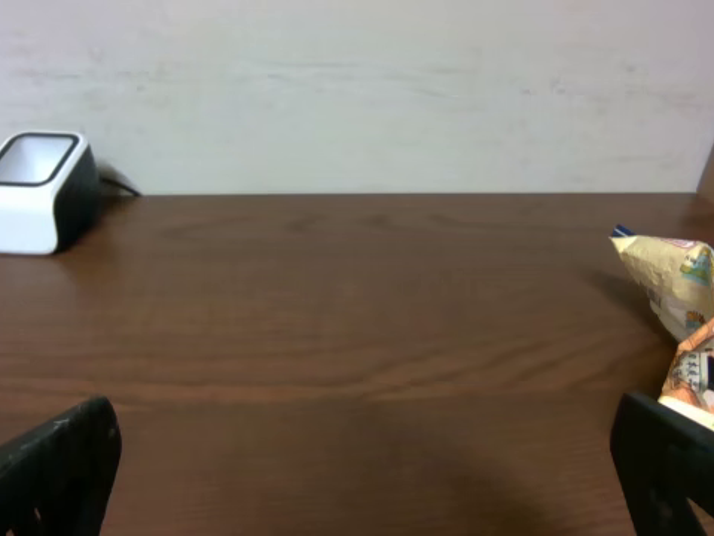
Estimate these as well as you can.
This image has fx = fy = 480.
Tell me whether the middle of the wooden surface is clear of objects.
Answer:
Yes, it's clear.
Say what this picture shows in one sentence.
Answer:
The picture shows a mostly empty brown wooden surface seen between two dark gripper fingers, with a white and black device on the left and printed packaging on the right.
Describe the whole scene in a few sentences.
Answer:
A brown wood-grain surface stretches across the view in front of a pale, slightly marked wall. A white and black device sits at the left by the wall, and colourful printed packaging is partly visible at the right edge. Two dark gripper fingers reach in from the lower corners.
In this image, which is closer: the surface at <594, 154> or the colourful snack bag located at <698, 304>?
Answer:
the colourful snack bag located at <698, 304>
